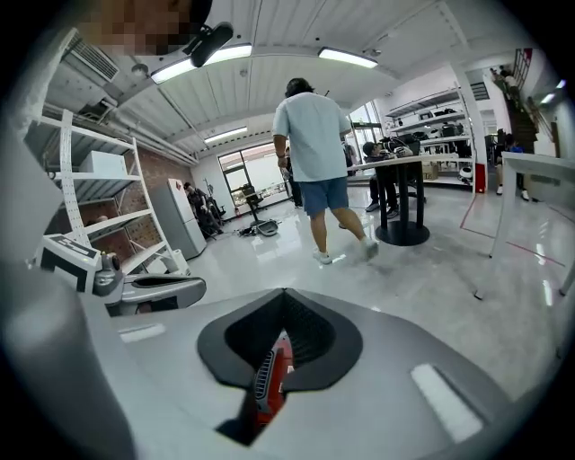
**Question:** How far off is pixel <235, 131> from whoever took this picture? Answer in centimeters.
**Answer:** 295.6 centimeters

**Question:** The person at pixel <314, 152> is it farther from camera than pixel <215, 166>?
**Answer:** No

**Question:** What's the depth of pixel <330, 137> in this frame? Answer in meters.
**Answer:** 0.757 meters

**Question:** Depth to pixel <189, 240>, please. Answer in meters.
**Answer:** 2.065 meters

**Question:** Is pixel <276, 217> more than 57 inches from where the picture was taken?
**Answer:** Yes

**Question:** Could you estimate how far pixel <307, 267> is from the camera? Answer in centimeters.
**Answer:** 115.0 centimeters

